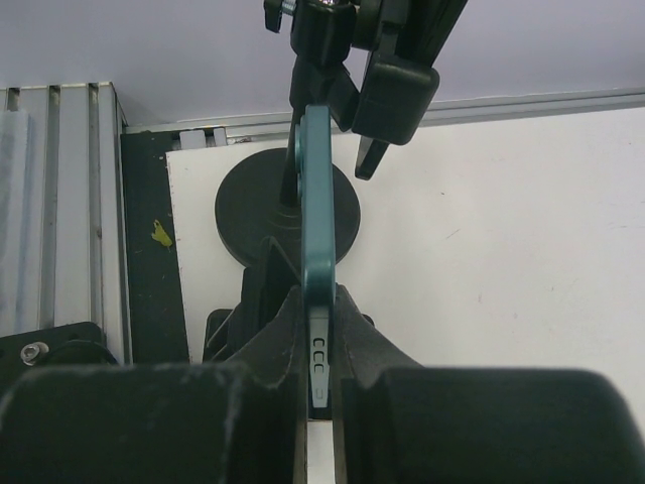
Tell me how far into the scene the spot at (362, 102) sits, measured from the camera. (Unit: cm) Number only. 13.8
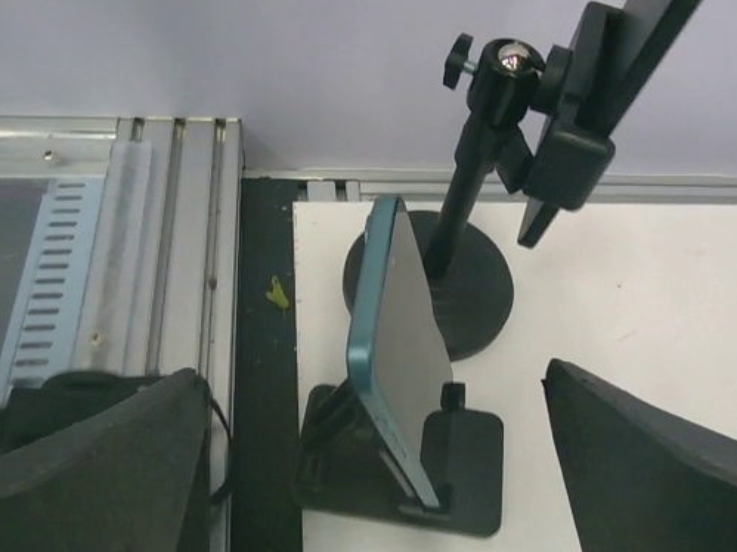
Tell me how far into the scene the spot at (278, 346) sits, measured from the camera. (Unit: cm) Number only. 36.6
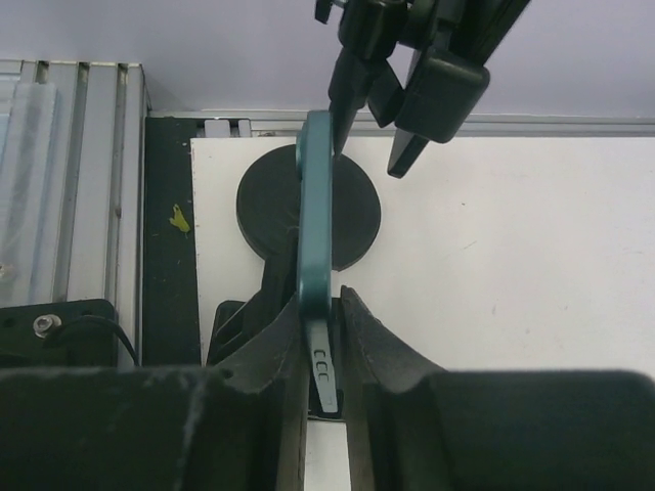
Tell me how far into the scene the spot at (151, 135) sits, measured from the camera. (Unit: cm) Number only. 34.1
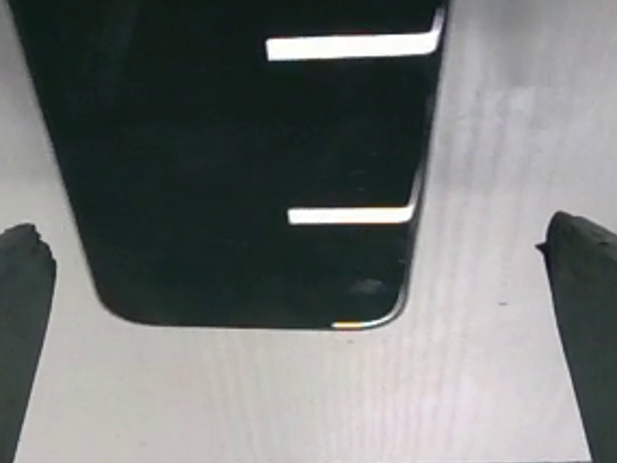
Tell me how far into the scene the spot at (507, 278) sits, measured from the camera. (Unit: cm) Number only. 19.7
